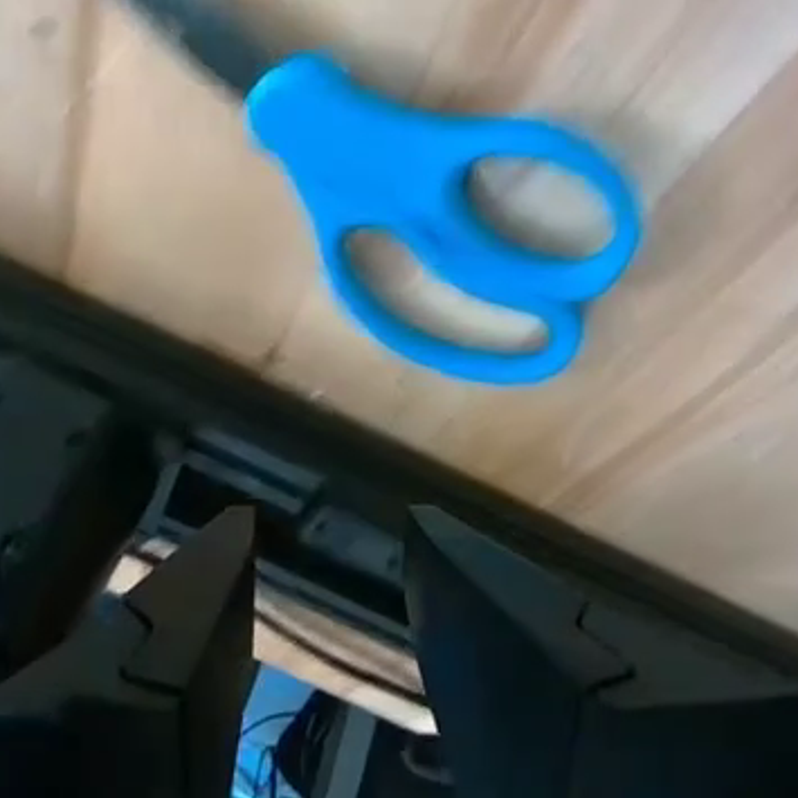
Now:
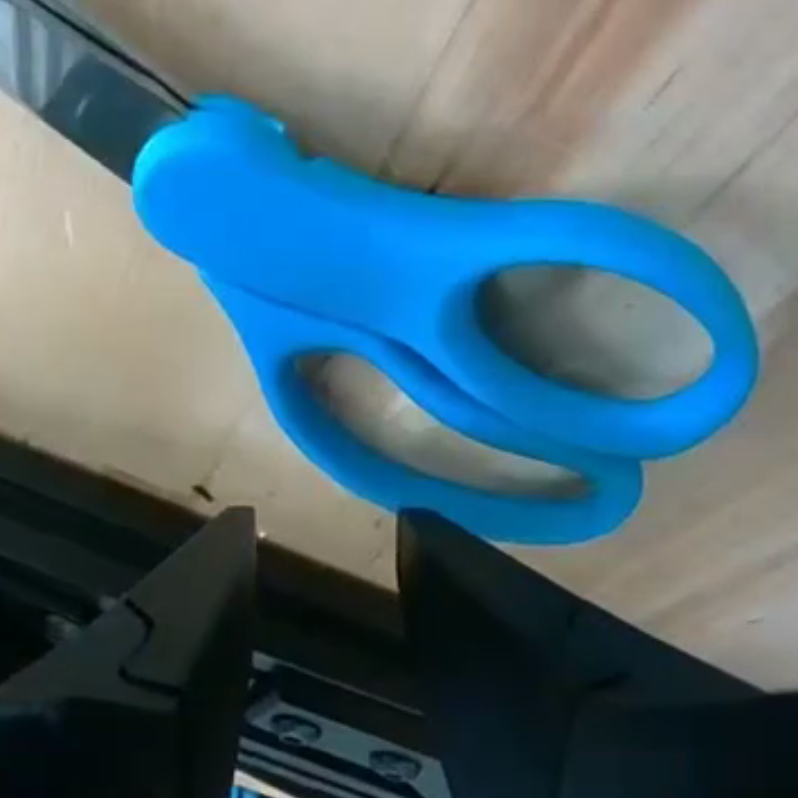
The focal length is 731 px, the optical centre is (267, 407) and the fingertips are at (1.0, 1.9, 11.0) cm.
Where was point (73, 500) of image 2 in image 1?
[179, 358]
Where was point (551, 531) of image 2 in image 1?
[525, 371]
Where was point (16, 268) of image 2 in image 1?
[157, 176]
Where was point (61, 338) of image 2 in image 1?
[181, 230]
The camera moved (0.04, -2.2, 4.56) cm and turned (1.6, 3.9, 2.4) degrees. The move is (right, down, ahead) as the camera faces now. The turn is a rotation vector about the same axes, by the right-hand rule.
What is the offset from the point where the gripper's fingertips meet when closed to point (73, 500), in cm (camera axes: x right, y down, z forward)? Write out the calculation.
Same point in image 1: (179, 358)
Lens distortion: small
Corrected for the turn = (179, 358) rotated by (-1.6, -3.9, -2.4) degrees = (127, 383)
Shift in y = 383 - 500 = -117 px
Pixels from centre = 383 - 407 = -24 px
Depth = (focal length × move down - pixels from centre × move ahead) / shift = (731 × (-2.2) - (-24) × 4.56) / (-117) = (-1608.2 - (-109.44)) / (-117) = -1498.76 / (-117) = 12.8 cm
Right of the camera = (x - centre x) × depth / focal length = (73 - 267) × 12.8 / 731 = -3.4 cm
Down from the camera = (y - centre y) × depth / focal length = (500 - 407) × 12.8 / 731 = 1.6 cm
From the fingertips = (right, down, depth) - fingertips = (-3.4, 1.6, 12.8) - (1.0, 1.9, 11.0) = (-4.4, -0.3, 1.8) cm
Would the fingertips close on that exact spot? no
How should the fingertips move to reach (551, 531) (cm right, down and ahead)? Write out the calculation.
Same point in image 1: (525, 371)
Lens distortion: small
Corrected for the turn = (525, 371) rotated by (-1.6, -3.9, -2.4) degrees = (469, 382)
Shift in y = 382 - 531 = -149 px
Pixels from centre = 382 - 407 = -25 px
Depth = (focal length × move down - pixels from centre × move ahead) / shift = (731 × (-2.2) - (-25) × 4.56) / (-149) = (-1608.2 - (-114)) / (-149) = -1494.2 / (-149) = 10.0 cm
Right of the camera = (x - centre x) × depth / focal length = (551 - 267) × 10.0 / 731 = 3.9 cm
Down from the camera = (y - centre y) × depth / focal length = (531 - 407) × 10.0 / 731 = 1.7 cm
From the fingertips = (right, down, depth) - fingertips = (3.9, 1.7, 10.0) - (1.0, 1.9, 11.0) = (2.9, -0.2, -1.0) cm
Would the fingertips close on that exact spot? maybe
